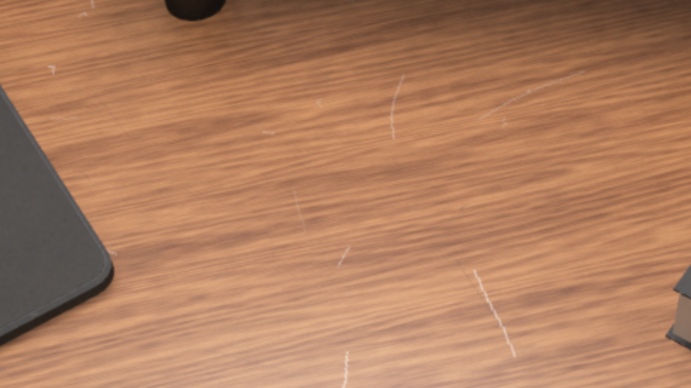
| point (74, 62) depth value | 23.6 in |
| viewer distance to point (189, 380) | 19.9 in |
| point (36, 308) camera range | 20.4 in |
| point (688, 34) distance to camera | 22.9 in |
| camera range to point (547, 96) | 22.4 in |
